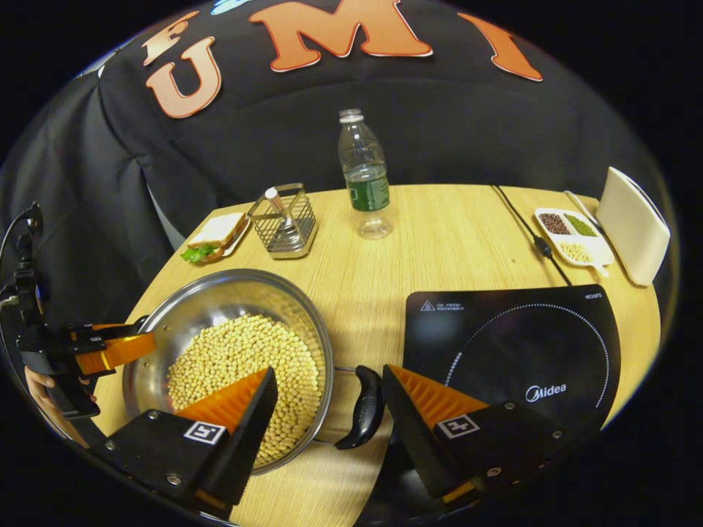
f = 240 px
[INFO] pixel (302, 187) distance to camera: 36.9 cm.
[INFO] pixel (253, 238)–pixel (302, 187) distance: 16.2 cm.
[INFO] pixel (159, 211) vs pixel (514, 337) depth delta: 45.1 cm.
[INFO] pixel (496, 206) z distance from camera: 40.9 cm.
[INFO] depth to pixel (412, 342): 18.6 cm.
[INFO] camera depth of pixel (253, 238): 43.8 cm.
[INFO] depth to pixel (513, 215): 38.1 cm.
